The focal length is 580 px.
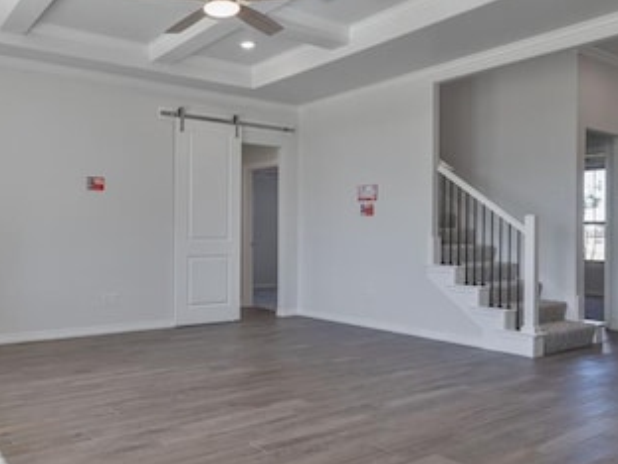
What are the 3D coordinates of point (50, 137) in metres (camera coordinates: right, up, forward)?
(-2.83, 1.03, 5.94)

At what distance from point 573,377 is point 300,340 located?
2.57m

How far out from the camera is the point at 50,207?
592cm

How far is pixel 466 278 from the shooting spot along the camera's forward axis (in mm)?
6538

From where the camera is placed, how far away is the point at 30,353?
16.8ft

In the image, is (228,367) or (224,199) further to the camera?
(224,199)

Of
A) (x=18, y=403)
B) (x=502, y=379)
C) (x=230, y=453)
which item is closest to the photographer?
(x=230, y=453)

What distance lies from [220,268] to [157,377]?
120 inches

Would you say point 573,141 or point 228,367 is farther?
point 573,141

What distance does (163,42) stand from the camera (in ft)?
19.5

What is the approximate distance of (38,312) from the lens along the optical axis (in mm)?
5806

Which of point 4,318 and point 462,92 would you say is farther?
point 462,92

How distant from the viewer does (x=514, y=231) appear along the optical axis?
6.86 meters

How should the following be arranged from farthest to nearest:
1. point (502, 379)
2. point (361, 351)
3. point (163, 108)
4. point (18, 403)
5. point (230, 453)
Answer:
point (163, 108)
point (361, 351)
point (502, 379)
point (18, 403)
point (230, 453)

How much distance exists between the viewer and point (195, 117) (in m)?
7.21

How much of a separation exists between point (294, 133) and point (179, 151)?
1.93 metres

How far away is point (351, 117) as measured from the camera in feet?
25.1

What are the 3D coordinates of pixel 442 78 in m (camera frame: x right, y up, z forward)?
(1.40, 1.67, 6.63)

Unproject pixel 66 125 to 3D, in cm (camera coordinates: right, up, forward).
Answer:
(-270, 118, 607)

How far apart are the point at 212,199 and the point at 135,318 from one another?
1.82 metres

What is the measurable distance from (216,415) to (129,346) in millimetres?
2436

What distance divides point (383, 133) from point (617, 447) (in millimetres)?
4559

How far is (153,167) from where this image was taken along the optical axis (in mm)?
6803
